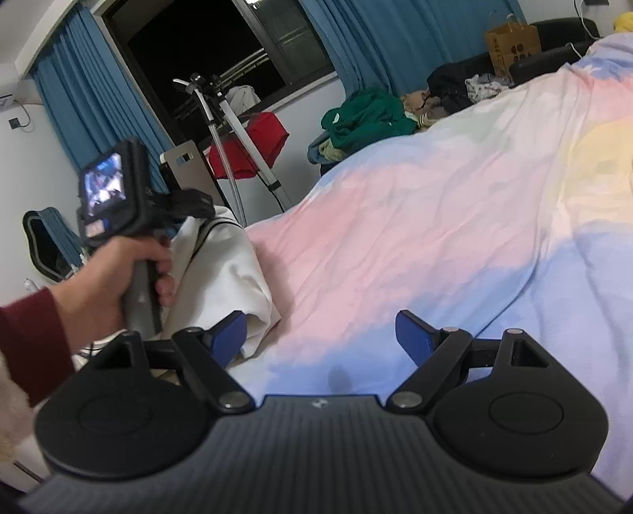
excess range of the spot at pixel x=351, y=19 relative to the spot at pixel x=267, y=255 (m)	0.754
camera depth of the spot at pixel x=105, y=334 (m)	0.221
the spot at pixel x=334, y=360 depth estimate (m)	0.262
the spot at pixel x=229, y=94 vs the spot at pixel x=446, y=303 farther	spot at pixel x=229, y=94
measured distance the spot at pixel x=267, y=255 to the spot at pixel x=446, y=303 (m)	0.325
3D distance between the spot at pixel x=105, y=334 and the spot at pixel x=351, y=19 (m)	1.728
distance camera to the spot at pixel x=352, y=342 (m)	0.268
